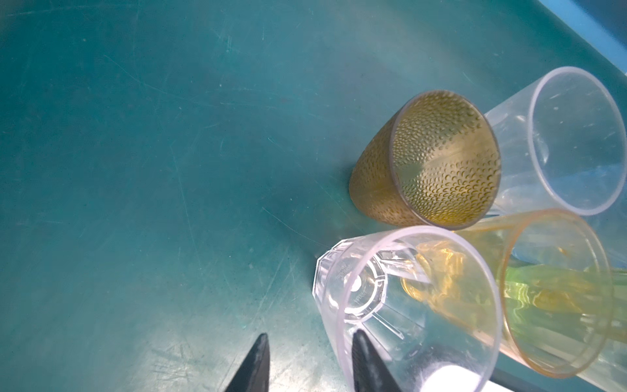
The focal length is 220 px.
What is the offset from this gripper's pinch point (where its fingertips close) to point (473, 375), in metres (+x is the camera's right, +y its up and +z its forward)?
(0.080, -0.020, 0.010)

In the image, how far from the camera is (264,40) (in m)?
0.181

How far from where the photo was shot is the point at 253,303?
166mm

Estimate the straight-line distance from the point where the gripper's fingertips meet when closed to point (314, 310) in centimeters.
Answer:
8.4

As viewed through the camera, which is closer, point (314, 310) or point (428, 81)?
point (314, 310)

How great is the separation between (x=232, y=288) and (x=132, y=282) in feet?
0.214

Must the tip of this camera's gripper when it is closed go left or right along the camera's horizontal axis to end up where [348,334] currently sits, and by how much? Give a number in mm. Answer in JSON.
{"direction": "right", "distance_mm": 33}

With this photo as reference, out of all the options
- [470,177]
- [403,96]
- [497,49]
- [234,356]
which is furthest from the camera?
[497,49]

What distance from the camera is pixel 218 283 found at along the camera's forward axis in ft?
0.529

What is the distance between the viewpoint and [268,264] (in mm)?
170

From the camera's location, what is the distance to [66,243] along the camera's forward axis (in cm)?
14.2

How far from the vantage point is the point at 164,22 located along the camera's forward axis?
16.5 cm

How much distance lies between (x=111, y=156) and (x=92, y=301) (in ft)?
0.299

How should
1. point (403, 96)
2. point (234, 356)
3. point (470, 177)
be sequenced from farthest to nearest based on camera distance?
point (403, 96)
point (234, 356)
point (470, 177)

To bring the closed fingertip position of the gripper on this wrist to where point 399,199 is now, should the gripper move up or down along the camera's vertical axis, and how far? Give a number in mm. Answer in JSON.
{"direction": "up", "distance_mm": 58}

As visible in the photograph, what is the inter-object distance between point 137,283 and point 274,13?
22.4cm

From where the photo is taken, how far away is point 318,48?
0.630 feet

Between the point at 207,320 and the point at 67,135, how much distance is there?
15.0 centimetres

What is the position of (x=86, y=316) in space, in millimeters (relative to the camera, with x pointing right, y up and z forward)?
(-145, -61, 142)

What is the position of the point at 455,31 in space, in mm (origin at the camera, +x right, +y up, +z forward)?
(153, 179, 229)

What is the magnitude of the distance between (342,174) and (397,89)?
0.098m

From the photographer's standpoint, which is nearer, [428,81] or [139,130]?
[139,130]

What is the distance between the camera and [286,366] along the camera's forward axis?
16.8 centimetres

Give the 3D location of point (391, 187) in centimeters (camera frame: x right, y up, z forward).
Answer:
(4.4, 1.4, 11.6)

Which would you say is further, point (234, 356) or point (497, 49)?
point (497, 49)

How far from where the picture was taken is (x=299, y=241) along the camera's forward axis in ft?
0.580

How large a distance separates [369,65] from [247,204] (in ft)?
0.536
